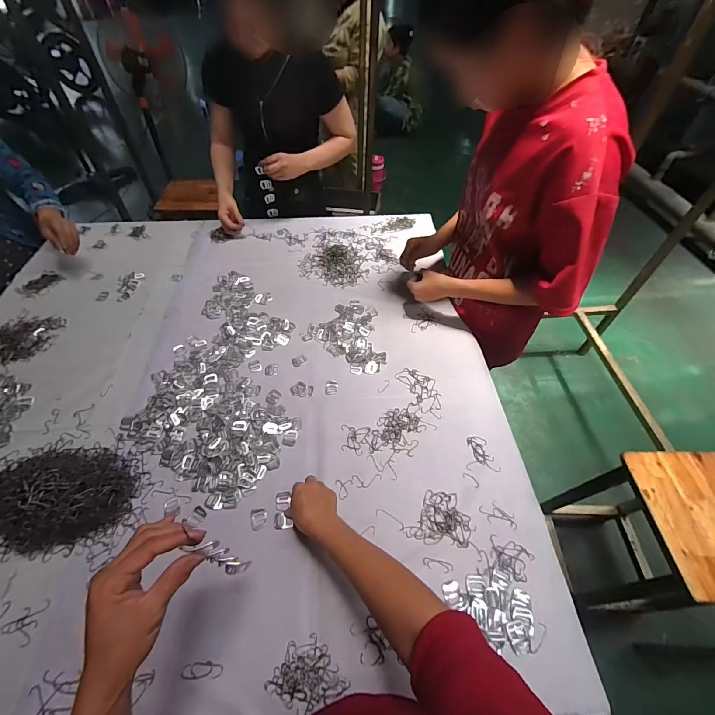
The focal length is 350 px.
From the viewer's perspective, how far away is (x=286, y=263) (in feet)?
3.420

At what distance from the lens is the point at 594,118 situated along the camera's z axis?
511 millimetres

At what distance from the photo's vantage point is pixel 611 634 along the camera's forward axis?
124.1 centimetres

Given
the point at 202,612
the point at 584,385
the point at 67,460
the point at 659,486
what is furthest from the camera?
the point at 584,385

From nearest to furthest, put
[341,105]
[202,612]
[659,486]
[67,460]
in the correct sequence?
[202,612] → [67,460] → [659,486] → [341,105]

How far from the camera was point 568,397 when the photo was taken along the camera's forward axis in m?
1.780

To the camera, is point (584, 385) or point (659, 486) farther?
point (584, 385)

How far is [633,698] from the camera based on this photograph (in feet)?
3.792

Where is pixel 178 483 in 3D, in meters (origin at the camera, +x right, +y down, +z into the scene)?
(-0.327, 0.229, 0.633)

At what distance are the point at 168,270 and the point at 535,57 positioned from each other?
0.987m

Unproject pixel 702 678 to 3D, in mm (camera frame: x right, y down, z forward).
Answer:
(1019, 947, 1026)

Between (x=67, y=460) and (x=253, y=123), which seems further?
(x=253, y=123)

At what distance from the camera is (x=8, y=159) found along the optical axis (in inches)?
41.01

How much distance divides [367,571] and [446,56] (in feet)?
2.605

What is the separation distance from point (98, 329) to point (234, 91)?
81.7 centimetres

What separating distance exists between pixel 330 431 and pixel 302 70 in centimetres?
109.5

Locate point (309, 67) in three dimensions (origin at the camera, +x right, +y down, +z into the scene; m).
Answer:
(-0.148, -0.896, 1.074)

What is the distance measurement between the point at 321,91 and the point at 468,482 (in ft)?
4.128

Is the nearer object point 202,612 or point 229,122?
point 202,612

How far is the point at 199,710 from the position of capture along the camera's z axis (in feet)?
1.492

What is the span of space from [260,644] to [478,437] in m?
0.497

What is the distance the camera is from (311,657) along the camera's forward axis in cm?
48.8

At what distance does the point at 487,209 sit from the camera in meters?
0.695
